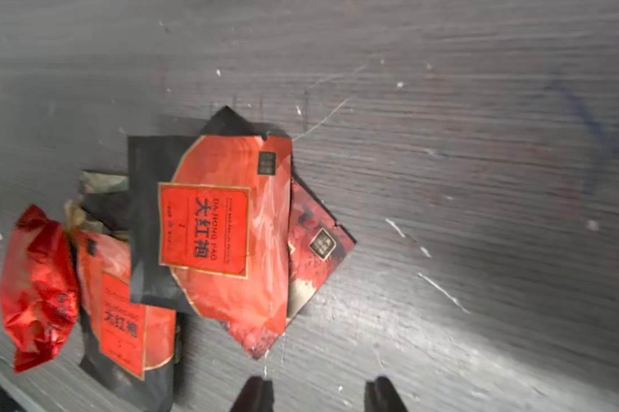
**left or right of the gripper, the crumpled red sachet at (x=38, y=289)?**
left

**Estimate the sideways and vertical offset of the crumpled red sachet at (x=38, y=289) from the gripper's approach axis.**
6.7 inches to the left, then 2.6 inches down

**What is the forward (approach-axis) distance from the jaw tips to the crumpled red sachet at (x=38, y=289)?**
4.2 inches

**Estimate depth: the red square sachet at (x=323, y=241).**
6.4 inches

